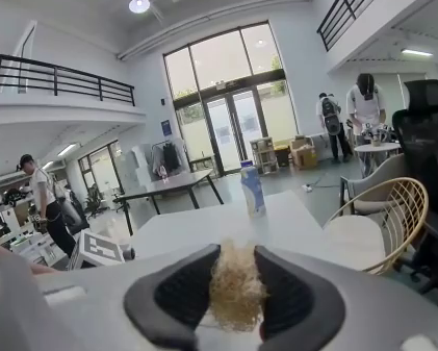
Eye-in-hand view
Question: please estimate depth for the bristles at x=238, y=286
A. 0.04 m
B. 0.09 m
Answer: B

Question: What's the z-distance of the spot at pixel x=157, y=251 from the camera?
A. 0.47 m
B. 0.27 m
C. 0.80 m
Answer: A

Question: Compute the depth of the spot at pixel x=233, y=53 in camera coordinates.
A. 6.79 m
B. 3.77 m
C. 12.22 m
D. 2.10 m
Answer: B

